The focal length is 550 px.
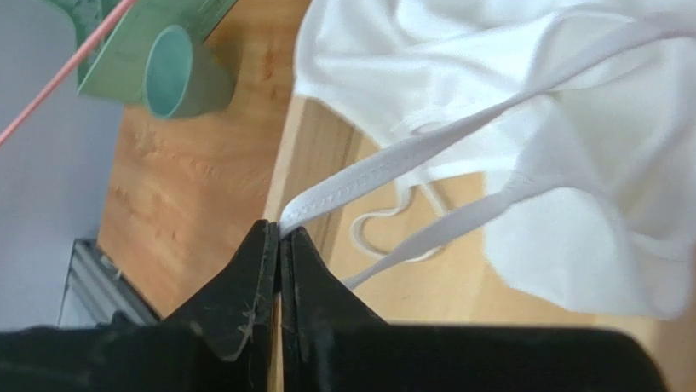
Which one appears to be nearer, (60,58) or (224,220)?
(224,220)

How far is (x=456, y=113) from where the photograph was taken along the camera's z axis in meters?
0.29

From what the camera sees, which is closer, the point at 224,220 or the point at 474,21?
the point at 474,21

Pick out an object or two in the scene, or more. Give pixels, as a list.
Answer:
- taut strap (464, 127)

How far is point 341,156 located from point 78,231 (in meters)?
0.59

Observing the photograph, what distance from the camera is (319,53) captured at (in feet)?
1.08

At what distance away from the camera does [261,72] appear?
481 millimetres

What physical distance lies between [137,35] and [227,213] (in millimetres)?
205

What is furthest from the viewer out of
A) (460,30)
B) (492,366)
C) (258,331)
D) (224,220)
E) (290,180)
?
(224,220)

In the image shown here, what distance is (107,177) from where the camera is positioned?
2.627 ft

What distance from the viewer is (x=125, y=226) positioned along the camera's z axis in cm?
67.0

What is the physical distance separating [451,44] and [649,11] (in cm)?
8.6

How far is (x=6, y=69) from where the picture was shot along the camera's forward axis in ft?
2.19

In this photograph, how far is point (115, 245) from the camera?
0.69 m

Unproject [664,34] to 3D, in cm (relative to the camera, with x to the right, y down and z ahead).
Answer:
(11.2, -5.8, 20.6)

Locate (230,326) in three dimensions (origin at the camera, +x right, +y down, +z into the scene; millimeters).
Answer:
(-17, 19, 78)

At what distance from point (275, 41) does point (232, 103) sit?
0.254 feet

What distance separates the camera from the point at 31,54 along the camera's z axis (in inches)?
26.78
